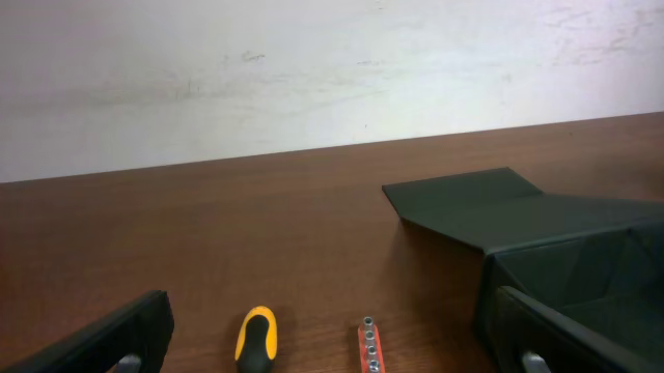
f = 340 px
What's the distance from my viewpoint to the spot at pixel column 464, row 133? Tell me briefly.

Its depth is about 0.650 m.

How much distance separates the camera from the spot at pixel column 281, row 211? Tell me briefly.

It's roughly 0.447 m from the lens.

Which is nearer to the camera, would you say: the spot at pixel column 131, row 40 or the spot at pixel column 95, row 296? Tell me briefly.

That's the spot at pixel column 95, row 296.

